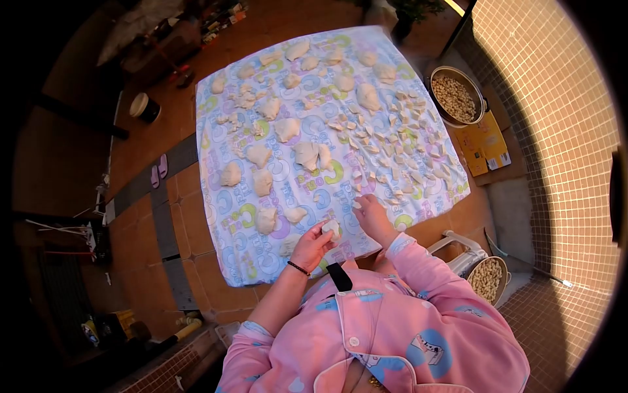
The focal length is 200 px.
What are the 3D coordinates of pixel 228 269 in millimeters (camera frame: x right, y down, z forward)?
(-310, 246, 621)

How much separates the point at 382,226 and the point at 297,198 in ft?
0.910

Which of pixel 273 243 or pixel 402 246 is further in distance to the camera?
pixel 273 243

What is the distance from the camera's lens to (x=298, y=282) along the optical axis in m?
0.392

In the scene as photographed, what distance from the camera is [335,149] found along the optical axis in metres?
0.608

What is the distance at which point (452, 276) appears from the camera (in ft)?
1.005

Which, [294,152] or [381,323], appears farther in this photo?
[294,152]

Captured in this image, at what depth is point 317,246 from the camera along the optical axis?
42.8 cm

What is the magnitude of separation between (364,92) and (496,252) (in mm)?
1449

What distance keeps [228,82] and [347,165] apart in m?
0.613

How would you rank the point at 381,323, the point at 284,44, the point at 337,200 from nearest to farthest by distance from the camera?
the point at 381,323 < the point at 337,200 < the point at 284,44

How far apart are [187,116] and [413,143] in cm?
212.9

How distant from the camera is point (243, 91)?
26.61 inches

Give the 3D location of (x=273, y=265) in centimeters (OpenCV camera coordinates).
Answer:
(-14.1, 21.5, 60.7)

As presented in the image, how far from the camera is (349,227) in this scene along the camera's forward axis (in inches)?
23.06

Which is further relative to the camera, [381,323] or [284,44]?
[284,44]

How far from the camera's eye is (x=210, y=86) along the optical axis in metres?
0.702

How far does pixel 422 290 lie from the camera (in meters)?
0.342

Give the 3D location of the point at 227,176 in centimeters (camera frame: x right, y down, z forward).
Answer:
(-30.8, -7.1, 63.1)

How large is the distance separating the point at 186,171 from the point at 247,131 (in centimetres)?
123.6

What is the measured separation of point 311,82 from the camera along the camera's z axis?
0.641 metres

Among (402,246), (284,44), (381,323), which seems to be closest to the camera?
(381,323)

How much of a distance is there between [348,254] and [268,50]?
0.857 metres
